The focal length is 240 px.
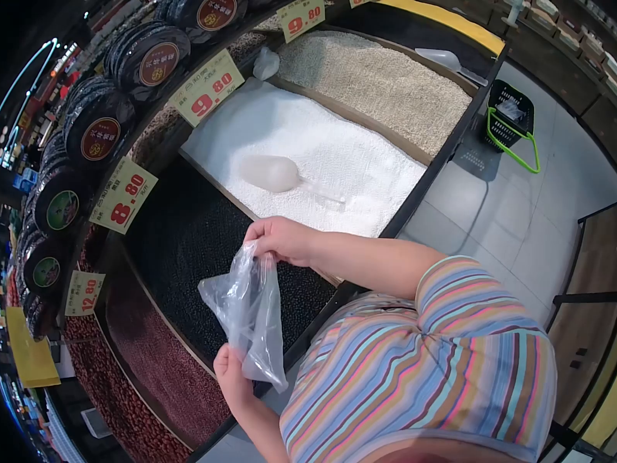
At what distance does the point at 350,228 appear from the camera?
0.576 meters

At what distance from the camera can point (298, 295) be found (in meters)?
0.560

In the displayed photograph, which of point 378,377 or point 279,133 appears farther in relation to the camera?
point 279,133

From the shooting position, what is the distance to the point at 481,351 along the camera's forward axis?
0.441 ft

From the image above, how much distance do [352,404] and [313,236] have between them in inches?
8.69

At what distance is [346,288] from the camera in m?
0.535

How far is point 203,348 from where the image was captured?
56.0cm

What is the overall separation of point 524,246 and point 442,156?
119.6cm

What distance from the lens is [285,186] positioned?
595 millimetres

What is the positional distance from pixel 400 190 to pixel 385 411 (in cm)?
52.0

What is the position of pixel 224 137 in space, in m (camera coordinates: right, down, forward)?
(-0.269, -0.297, 0.676)

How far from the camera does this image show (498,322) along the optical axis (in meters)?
0.147

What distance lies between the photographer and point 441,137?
56.2 centimetres

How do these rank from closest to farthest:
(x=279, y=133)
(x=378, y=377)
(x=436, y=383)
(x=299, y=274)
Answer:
(x=436, y=383) → (x=378, y=377) → (x=299, y=274) → (x=279, y=133)

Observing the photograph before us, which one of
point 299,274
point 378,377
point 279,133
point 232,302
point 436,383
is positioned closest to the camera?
point 436,383

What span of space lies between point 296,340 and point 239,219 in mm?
339

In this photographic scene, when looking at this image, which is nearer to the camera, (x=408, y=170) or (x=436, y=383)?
(x=436, y=383)

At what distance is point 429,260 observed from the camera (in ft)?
1.094

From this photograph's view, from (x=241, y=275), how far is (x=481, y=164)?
171.4 centimetres

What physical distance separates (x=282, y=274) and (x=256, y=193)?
217 millimetres

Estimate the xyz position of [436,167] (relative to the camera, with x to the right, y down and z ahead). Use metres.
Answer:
(0.336, -0.174, 0.551)

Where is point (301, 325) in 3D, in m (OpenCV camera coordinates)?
(-0.020, 0.227, 0.544)

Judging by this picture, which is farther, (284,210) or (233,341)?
(284,210)
